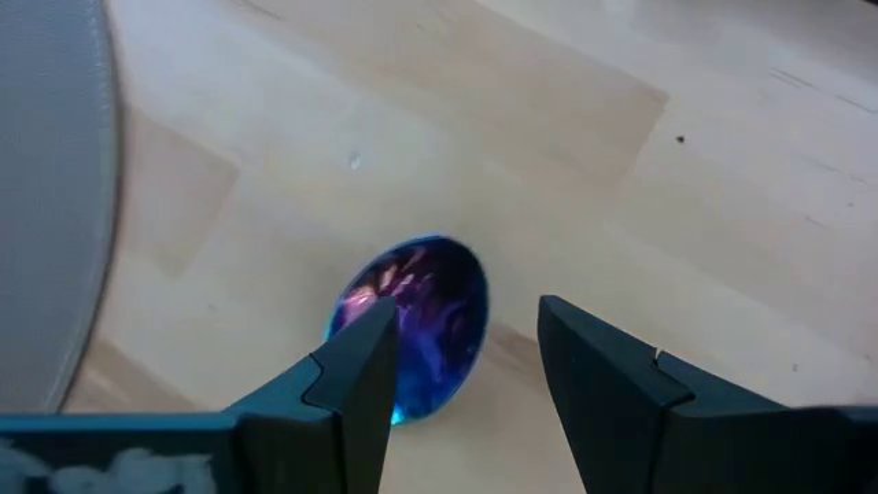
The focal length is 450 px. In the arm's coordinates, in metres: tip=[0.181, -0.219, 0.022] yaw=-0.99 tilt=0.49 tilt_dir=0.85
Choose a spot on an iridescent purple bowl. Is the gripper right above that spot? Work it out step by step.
Iridescent purple bowl: at (428, 273)
Going straight down, the gripper lands at: (482, 314)
Gap right in the picture ≈ -0.015 m
Gap up in the picture ≈ 0.011 m
Picture right, in the arm's axes = (cos(yaw), sin(yaw)) = (cos(-0.99), sin(-0.99)) = (0.549, -0.836)
Picture up, in the arm's axes = (-sin(yaw), cos(yaw)) = (0.836, 0.549)
Move = gap right × picture right + gap up × picture up = -0.015 × (0.549, -0.836) + 0.011 × (0.836, 0.549) = (0.001, 0.019) m
Target = tip + move = (0.181, -0.219) + (0.001, 0.019) = (0.182, -0.200) m
Distance to move = √(0.001² + 0.019²) = 0.019 m
Lined up (within 0.02 m)? 0.019 < 0.02, so yes
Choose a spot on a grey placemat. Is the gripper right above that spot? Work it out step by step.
Grey placemat: at (59, 146)
Going straight down, the gripper lands at: (482, 314)
Gap right in the picture ≈ -0.150 m
Gap up in the picture ≈ 0.057 m
Picture right, in the arm's axes = (cos(yaw), sin(yaw)) = (cos(-0.99), sin(-0.99)) = (0.549, -0.836)
Picture up, in the arm's axes = (-sin(yaw), cos(yaw)) = (0.836, 0.549)
Move = gap right × picture right + gap up × picture up = -0.150 × (0.549, -0.836) + 0.057 × (0.836, 0.549) = (-0.035, 0.157) m
Target = tip + move = (0.181, -0.219) + (-0.035, 0.157) = (0.146, -0.062) m
Distance to move = √((-0.035)² + 0.157²) = 0.161 m
Lined up (within 0.02 m)? 0.161 ≥ 0.02, so no
